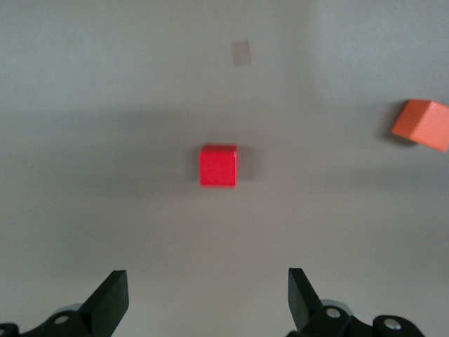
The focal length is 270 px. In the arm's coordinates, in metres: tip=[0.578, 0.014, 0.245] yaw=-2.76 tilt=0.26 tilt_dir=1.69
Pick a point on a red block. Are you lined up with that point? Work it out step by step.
Red block: pixel (217, 166)
Going straight down, the gripper lands at: (229, 167)
Gap right in the picture: about -0.015 m
Gap up in the picture: about 0.002 m
Picture right, in the arm's axes = (cos(yaw), sin(yaw)) = (cos(-2.76), sin(-2.76)) = (-0.928, -0.372)
Picture up, in the arm's axes = (-sin(yaw), cos(yaw)) = (0.372, -0.928)
Move = gap right * picture right + gap up * picture up = -0.015 * (-0.928, -0.372) + 0.002 * (0.372, -0.928) = (0.015, 0.004) m
Target = tip + move = (0.578, 0.014) + (0.015, 0.004) = (0.593, 0.018) m
Length of the move = sqrt(0.015^2 + 0.004^2) = 0.016 m
Lined up (within 0.02 m)? 0.016 < 0.02, so yes
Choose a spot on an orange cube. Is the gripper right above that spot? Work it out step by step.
Orange cube: pixel (421, 124)
Going straight down, the gripper lands at: (229, 167)
Gap right in the picture: about 0.237 m
Gap up in the picture: about 0.054 m
Picture right, in the arm's axes = (cos(yaw), sin(yaw)) = (cos(-2.76), sin(-2.76)) = (-0.928, -0.372)
Picture up, in the arm's axes = (-sin(yaw), cos(yaw)) = (0.372, -0.928)
Move = gap right * picture right + gap up * picture up = 0.237 * (-0.928, -0.372) + 0.054 * (0.372, -0.928) = (-0.200, -0.138) m
Target = tip + move = (0.578, 0.014) + (-0.200, -0.138) = (0.378, -0.124) m
Length of the move = sqrt((-0.200)^2 + (-0.138)^2) = 0.243 m
Lined up (within 0.02 m)? 0.243 >= 0.02, so no
